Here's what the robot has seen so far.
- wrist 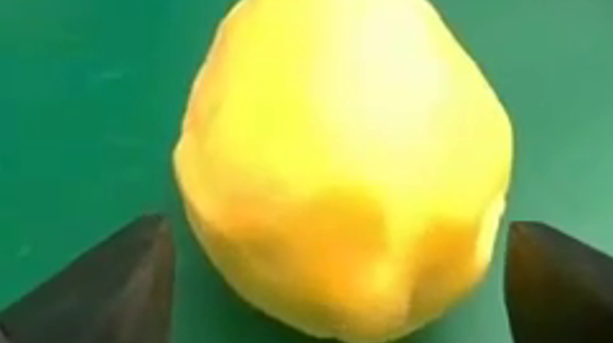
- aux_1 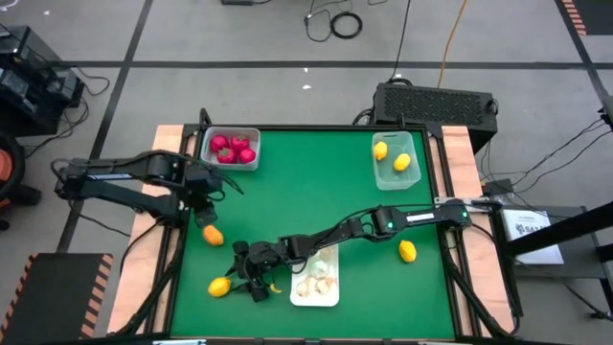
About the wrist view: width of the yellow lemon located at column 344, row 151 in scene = 1.9 in
